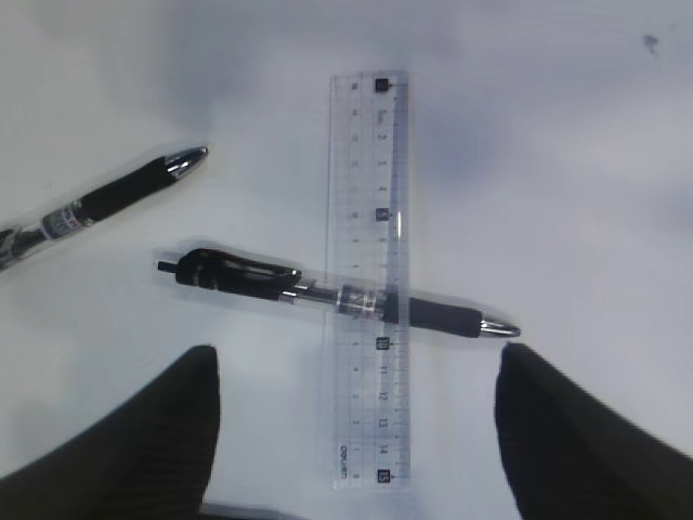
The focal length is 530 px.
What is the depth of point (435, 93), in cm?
20.4
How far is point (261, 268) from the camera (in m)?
0.212
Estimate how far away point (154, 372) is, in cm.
22.7
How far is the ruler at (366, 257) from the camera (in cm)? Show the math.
True size ≈ 16.8 cm
Edges: (365, 73), (368, 485)
Size in pixels = √((368 - 365)² + (485 - 73)²) = 412 px
Distance from the camera = focal length · true size / size in pixels = 530 · 16.8 / 412 = 21.6 cm
